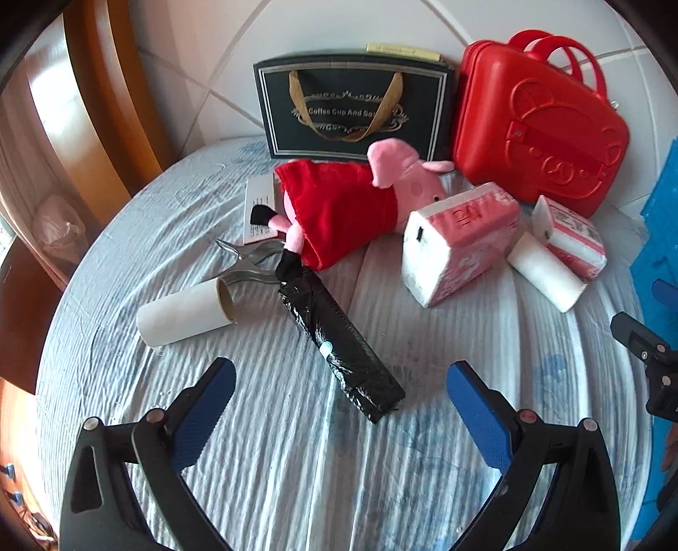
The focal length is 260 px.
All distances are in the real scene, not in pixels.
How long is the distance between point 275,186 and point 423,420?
0.325 metres

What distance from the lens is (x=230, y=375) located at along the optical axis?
10.0cm

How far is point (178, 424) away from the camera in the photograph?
0.198 feet

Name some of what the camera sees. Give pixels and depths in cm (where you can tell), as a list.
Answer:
- black folded umbrella (339, 343)
- red dress (351, 203)
- pink tissue pack (459, 241)
- white cardboard tube (184, 313): 20.1 cm

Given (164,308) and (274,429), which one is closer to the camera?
(274,429)

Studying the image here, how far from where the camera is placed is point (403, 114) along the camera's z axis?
0.981 feet

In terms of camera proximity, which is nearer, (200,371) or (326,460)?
(326,460)

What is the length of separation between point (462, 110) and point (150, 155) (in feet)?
2.165

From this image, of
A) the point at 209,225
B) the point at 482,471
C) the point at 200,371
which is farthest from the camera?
the point at 209,225

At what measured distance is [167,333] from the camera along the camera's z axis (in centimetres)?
20.2

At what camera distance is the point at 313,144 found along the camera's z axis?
0.380m

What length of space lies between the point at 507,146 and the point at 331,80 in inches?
10.07

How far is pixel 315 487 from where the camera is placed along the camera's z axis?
0.148 meters

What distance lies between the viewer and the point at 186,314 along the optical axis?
201mm

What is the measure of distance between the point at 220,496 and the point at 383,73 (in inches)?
19.08

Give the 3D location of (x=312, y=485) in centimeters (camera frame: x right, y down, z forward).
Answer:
(-1.9, 14.5, 14.9)

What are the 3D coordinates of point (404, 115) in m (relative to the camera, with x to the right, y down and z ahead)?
(0.092, -0.239, 0.301)

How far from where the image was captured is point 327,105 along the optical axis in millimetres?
316
